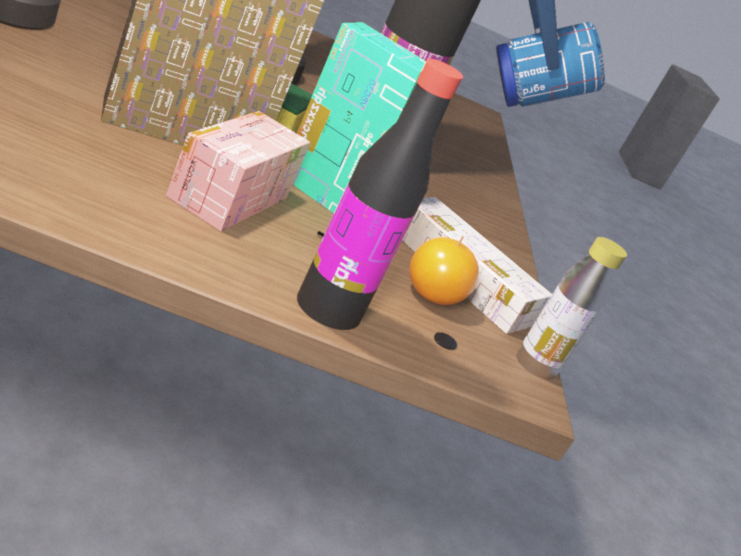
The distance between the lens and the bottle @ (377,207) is 71.7cm.
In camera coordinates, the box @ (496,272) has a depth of 90.0cm.
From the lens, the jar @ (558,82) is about 114.6cm away.
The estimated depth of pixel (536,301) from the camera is 89.2cm.
